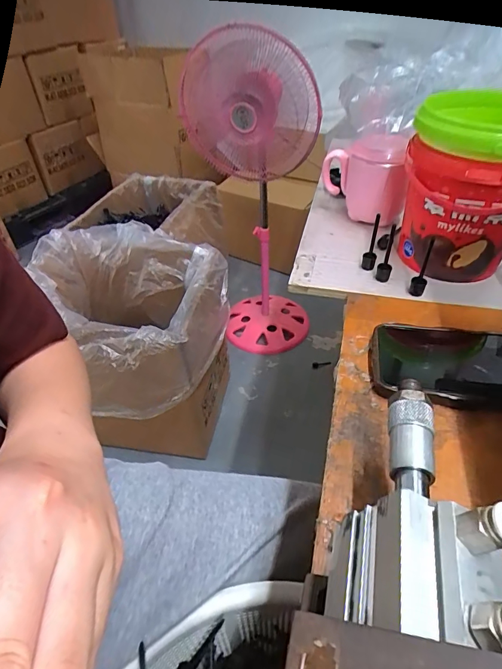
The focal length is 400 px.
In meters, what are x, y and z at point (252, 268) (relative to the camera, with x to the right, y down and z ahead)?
(0.007, -0.292, 1.782)

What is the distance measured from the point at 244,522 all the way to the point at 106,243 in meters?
0.812

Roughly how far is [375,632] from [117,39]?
273.9cm

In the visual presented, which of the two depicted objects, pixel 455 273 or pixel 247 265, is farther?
pixel 247 265

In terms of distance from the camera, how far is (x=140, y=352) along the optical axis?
74.2cm

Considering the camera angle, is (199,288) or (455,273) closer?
(455,273)

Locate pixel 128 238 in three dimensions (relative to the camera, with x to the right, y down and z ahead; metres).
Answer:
(-0.300, -0.235, 0.987)

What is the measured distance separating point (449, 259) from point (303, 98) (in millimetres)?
688

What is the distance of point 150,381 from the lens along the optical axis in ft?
2.640

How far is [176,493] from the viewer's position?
0.411 meters

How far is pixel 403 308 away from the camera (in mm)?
400

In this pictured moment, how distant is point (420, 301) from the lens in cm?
40.8

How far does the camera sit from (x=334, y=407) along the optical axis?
1.033 feet

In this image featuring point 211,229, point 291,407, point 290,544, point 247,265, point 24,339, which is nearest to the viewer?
point 24,339

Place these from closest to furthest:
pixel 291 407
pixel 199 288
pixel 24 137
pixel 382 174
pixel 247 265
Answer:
pixel 382 174
pixel 199 288
pixel 291 407
pixel 247 265
pixel 24 137

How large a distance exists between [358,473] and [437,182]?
273mm

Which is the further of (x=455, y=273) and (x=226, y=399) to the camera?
(x=226, y=399)

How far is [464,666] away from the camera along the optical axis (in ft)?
0.378

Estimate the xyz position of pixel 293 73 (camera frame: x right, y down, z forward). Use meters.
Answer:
(0.094, -0.572, 0.884)

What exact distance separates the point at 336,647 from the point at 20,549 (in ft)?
0.336

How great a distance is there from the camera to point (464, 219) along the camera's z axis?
380mm

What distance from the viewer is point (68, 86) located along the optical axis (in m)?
2.039

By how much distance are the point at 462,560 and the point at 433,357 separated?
392 mm
